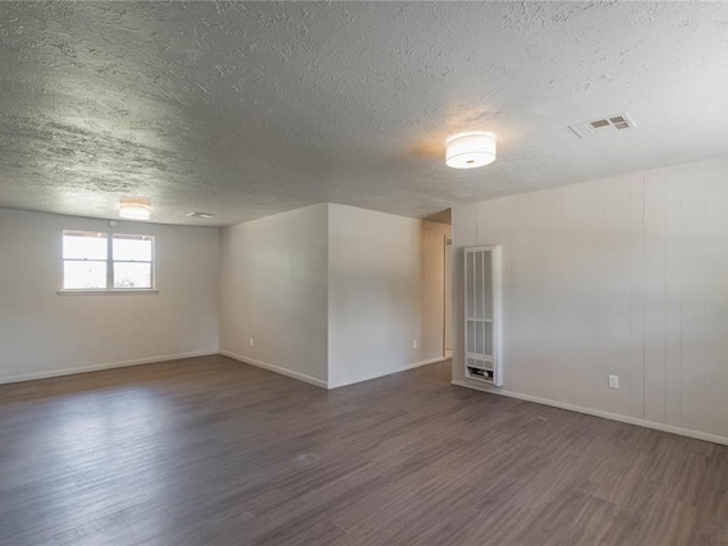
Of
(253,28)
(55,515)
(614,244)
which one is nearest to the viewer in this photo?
(253,28)

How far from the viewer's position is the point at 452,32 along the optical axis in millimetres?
1575

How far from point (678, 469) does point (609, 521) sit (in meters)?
1.06

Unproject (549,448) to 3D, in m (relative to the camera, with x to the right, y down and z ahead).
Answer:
(1.56, 1.47, 3.14)

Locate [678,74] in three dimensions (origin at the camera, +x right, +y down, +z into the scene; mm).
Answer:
(1597, -1007, 1899)

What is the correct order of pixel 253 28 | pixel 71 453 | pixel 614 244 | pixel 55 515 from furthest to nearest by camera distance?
1. pixel 614 244
2. pixel 71 453
3. pixel 55 515
4. pixel 253 28

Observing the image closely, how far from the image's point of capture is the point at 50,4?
138cm

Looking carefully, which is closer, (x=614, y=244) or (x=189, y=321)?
(x=614, y=244)

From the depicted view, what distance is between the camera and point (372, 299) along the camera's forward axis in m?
5.47

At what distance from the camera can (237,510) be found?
2.30 meters

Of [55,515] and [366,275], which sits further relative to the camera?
[366,275]

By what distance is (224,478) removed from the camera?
266 centimetres

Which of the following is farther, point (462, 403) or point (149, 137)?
point (462, 403)

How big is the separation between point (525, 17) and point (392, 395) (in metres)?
4.00

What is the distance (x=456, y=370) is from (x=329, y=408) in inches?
75.1

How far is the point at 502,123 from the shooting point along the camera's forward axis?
2.47 meters

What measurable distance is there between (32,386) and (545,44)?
268 inches

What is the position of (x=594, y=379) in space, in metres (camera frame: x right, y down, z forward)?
(2.40, 1.11, 3.90)

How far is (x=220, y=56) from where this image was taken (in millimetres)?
1711

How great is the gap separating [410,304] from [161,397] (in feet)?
12.1

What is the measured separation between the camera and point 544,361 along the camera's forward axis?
4.27 meters

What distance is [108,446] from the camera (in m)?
3.20

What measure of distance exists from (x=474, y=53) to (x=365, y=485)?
105 inches
